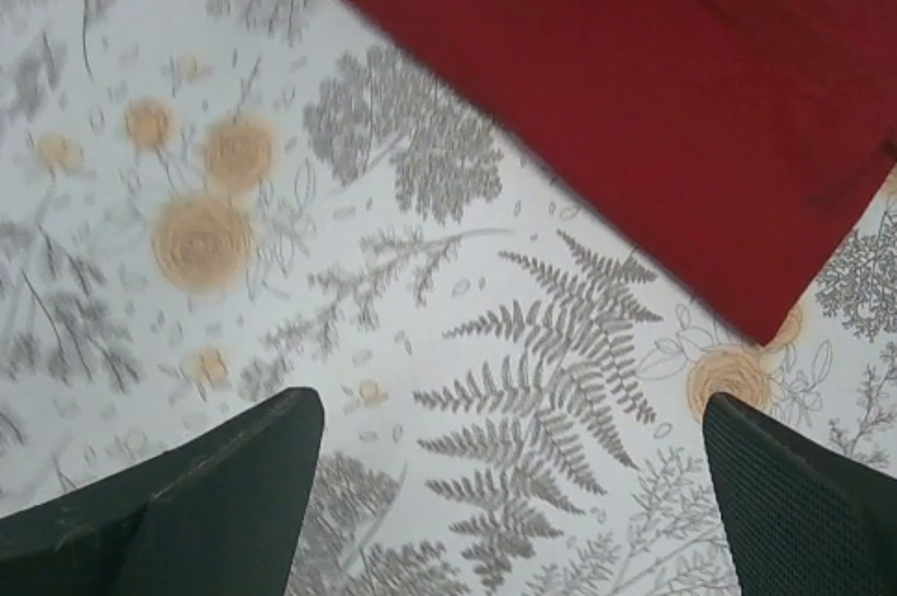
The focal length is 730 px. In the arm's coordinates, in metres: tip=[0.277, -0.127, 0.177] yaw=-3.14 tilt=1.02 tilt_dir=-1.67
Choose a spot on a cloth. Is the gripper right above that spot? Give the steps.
Cloth: at (720, 45)
Where the gripper would land: (451, 410)
Offset right in the picture ≈ 0.122 m
Offset up in the picture ≈ 0.171 m
Picture right, in the arm's axes = (cos(yaw), sin(yaw)) = (cos(-3.14), sin(-3.14)) = (-1.000, -0.002)
Picture up, in the arm's axes = (-sin(yaw), cos(yaw)) = (0.002, -1.000)
Move = offset right · picture right + offset up · picture up = 0.122 · (-1.000, -0.002) + 0.171 · (0.002, -1.000) = (-0.122, -0.171) m
New position = tip + move = (0.277, -0.127) + (-0.122, -0.171) = (0.155, -0.298) m
Distance to move = √((-0.122)² + (-0.171)²) = 0.210 m
Lined up (within 0.02 m)? 0.210 ≥ 0.02, so no
